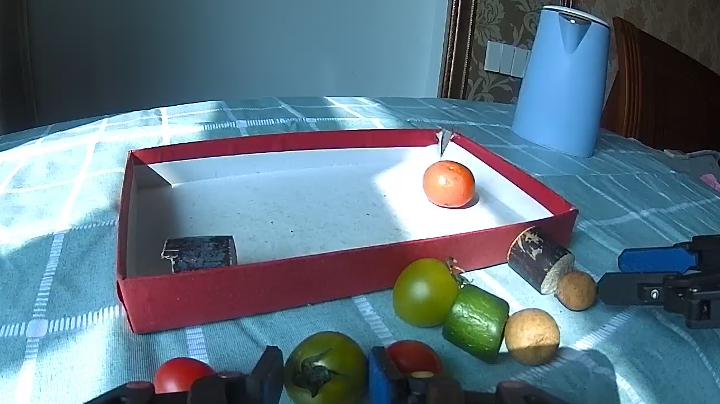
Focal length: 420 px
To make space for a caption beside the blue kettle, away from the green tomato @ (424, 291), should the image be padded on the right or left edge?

right

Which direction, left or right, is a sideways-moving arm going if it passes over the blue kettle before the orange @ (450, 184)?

left

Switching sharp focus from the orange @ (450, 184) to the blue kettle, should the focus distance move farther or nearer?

farther

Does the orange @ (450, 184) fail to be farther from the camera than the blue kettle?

yes

